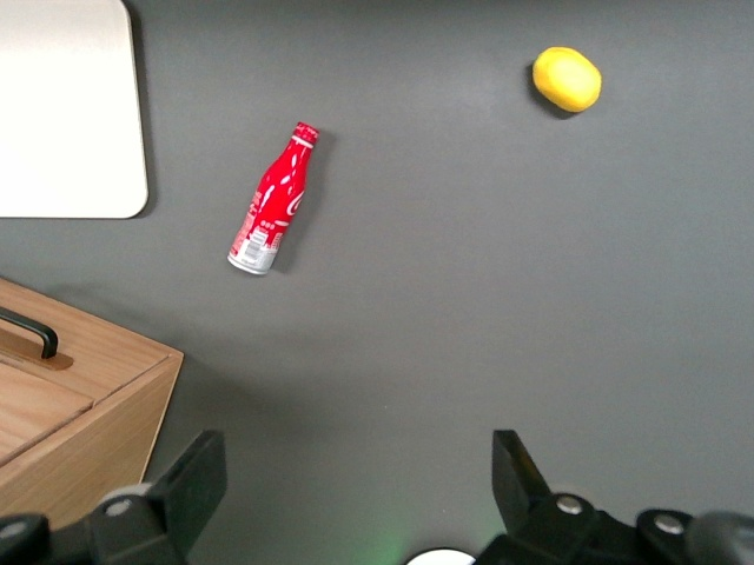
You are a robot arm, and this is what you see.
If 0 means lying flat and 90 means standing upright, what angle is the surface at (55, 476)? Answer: 89 deg
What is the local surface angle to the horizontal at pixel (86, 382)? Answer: 84 deg
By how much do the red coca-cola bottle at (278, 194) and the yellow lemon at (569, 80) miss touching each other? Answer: 25.7 cm
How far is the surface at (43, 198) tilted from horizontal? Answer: 1 deg
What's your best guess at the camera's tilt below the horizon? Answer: 79 deg
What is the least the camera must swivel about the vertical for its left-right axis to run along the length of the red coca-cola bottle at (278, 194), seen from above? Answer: 62 deg
